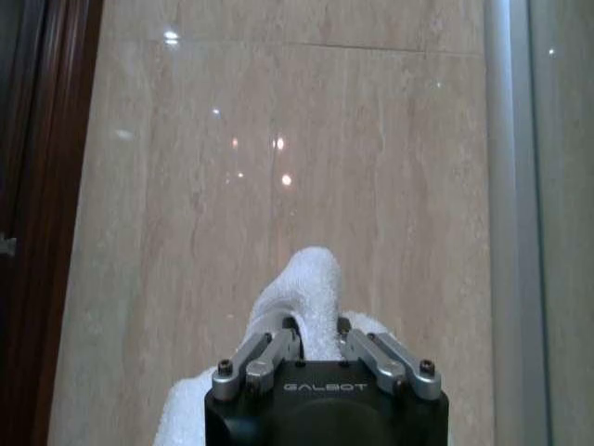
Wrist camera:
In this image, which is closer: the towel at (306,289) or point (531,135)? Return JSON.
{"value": "towel at (306,289)"}

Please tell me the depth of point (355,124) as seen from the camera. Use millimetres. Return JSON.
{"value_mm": 403}

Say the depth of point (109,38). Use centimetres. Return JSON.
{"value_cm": 42.2}

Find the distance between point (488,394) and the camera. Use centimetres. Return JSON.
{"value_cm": 35.2}

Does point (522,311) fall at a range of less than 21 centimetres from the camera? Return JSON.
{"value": false}

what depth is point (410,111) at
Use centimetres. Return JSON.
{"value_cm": 40.2}

